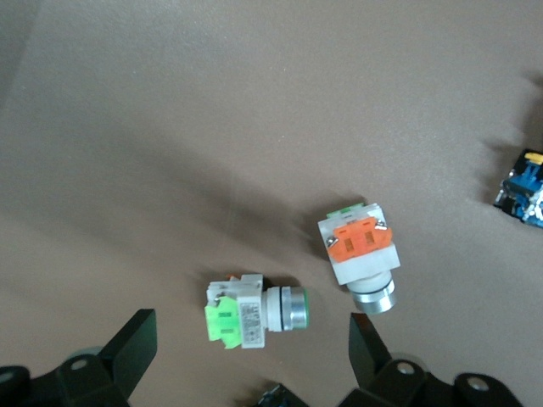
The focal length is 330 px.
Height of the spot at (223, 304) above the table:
26 millimetres
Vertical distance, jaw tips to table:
58 millimetres
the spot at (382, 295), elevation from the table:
26 millimetres
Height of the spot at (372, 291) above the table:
27 millimetres
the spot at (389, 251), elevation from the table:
28 millimetres
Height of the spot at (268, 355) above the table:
0 millimetres
